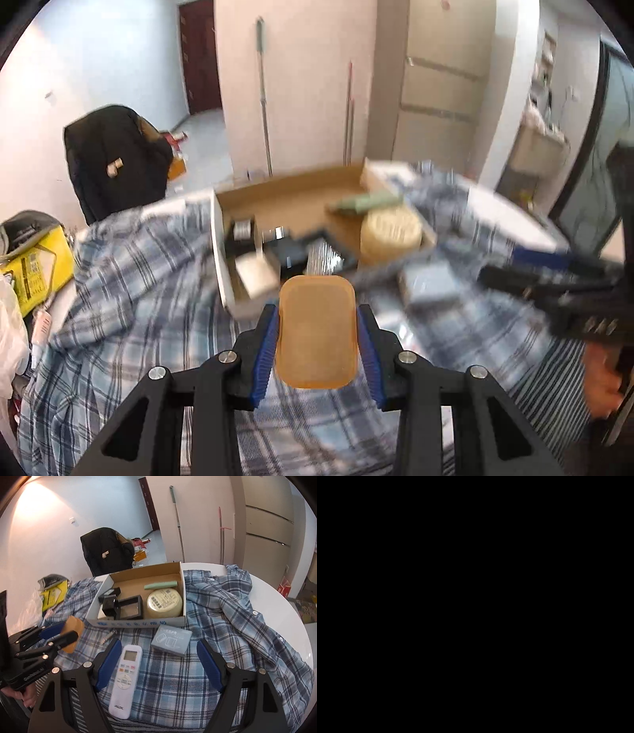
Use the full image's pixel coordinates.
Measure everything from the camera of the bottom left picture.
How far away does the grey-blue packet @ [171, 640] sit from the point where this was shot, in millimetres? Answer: That's 207 mm.
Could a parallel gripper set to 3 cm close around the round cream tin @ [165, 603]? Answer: no
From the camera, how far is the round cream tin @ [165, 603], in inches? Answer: Around 9.0 in.
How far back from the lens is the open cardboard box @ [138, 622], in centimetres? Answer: Roughly 24.0 cm from the viewpoint.
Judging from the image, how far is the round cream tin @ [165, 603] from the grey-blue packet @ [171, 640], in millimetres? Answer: 69 mm or so.
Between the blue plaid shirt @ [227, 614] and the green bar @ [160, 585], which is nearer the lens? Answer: Going with the blue plaid shirt.
